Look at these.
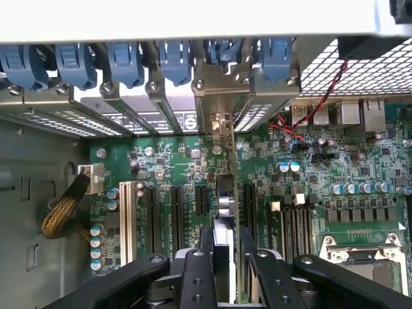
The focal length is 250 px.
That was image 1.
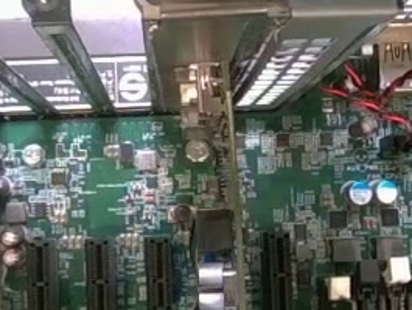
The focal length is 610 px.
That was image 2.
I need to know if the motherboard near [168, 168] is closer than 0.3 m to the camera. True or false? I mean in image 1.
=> True.
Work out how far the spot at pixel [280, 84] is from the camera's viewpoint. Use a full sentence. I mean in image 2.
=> Along the camera's viewing axis, the spot at pixel [280, 84] is 0.177 m out.
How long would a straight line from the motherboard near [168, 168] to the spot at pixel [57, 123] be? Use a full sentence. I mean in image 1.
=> Between the motherboard near [168, 168] and the spot at pixel [57, 123], the distance is 0.094 m.
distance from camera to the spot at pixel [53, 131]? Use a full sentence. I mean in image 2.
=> Relative to the camera, the spot at pixel [53, 131] sits at a depth of 0.217 m.
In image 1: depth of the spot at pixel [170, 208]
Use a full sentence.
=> The scene depth at the spot at pixel [170, 208] is 0.216 m.
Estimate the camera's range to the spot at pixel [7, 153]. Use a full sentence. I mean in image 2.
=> Along the camera's viewing axis, the spot at pixel [7, 153] is 0.215 m out.
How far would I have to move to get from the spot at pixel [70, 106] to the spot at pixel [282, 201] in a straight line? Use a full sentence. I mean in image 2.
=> A string stretched from the spot at pixel [70, 106] to the spot at pixel [282, 201] would measure 0.081 m.
